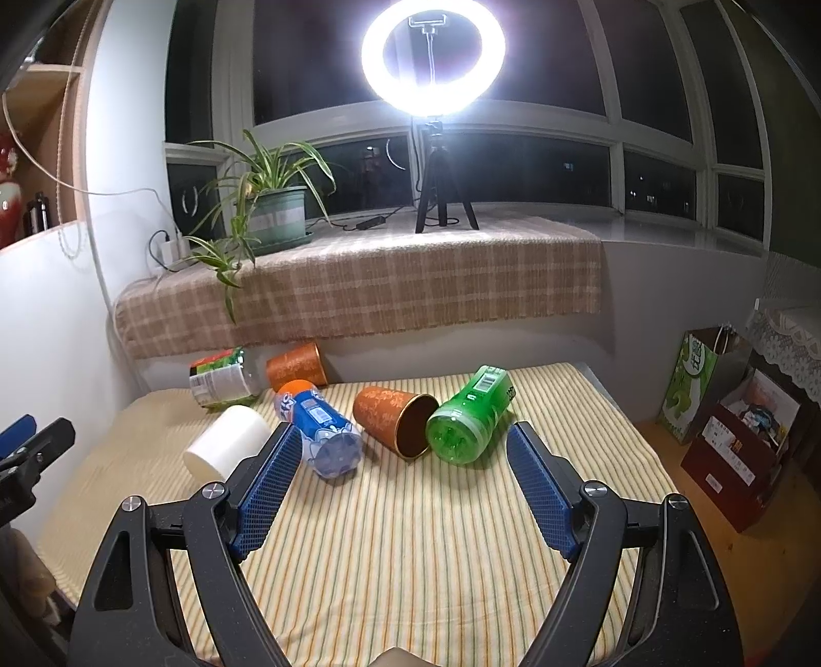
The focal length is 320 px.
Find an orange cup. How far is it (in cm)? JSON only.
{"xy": [391, 415], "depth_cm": 30.8}
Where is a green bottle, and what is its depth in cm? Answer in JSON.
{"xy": [460, 429], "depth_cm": 28.8}
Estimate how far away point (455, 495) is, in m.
0.28
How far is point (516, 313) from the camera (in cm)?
46.5
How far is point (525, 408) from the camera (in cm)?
37.8
